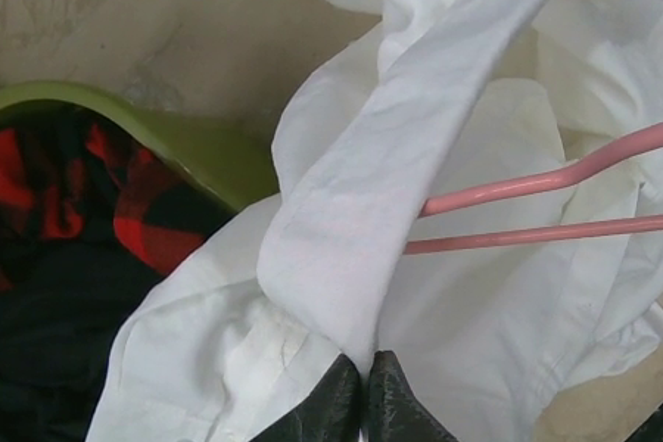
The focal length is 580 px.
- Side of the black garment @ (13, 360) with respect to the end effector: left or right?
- left
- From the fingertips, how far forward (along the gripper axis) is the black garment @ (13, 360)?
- 8.6 centimeters
